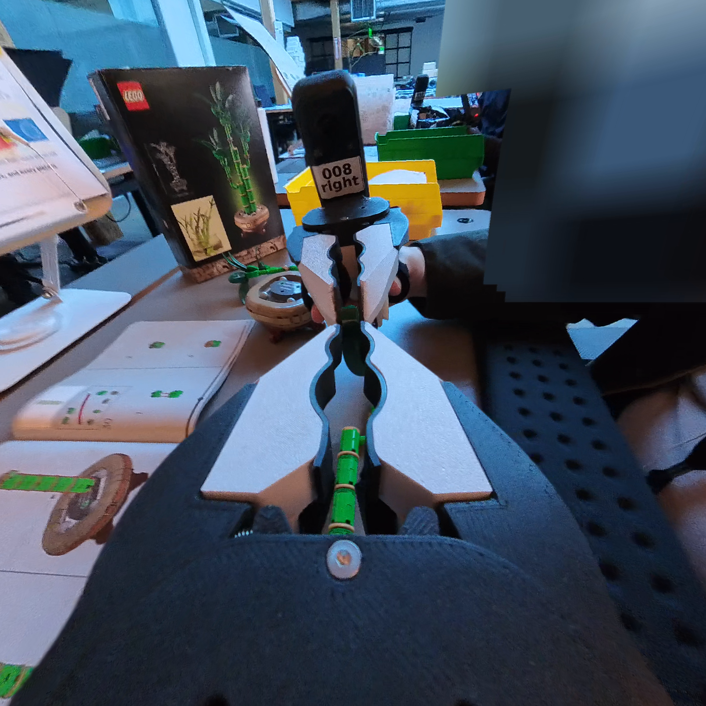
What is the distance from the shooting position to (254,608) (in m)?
0.045

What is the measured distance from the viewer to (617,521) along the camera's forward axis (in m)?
0.183

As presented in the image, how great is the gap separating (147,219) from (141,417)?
2.541m

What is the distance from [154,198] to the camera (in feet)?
1.389

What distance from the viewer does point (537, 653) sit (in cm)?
4.0

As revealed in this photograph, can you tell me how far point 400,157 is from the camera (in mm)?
842

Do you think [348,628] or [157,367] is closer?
[348,628]

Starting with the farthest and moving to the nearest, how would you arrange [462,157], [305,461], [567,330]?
[462,157] > [567,330] > [305,461]

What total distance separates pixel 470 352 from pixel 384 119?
1.503m

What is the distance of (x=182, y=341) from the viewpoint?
0.383m

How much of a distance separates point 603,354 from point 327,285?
0.373 metres

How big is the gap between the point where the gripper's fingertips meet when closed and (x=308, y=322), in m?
0.204

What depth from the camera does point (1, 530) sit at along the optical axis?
21.8 cm

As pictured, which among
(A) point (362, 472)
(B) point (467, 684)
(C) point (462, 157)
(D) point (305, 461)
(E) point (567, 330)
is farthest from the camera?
(C) point (462, 157)

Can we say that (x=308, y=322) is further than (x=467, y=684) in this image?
Yes

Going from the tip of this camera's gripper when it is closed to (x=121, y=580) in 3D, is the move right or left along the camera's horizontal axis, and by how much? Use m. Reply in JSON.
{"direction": "left", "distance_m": 0.039}

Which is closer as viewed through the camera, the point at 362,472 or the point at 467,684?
the point at 467,684

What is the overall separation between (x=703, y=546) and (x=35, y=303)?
2.716 feet

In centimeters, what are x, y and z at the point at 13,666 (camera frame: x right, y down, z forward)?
(-19.0, 17.5, 16.5)

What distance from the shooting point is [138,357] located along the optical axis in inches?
14.25

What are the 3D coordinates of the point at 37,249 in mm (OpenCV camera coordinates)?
(-2622, -864, 2464)

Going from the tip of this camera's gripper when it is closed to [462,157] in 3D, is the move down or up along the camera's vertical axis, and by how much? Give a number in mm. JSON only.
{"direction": "up", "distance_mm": 518}

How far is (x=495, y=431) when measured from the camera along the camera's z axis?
0.078 meters

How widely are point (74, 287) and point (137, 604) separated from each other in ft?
2.216

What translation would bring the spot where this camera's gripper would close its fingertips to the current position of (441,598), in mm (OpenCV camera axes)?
(14, 52, -107)

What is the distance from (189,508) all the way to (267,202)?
1.859 feet

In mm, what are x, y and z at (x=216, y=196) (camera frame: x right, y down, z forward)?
(-214, -244, 462)
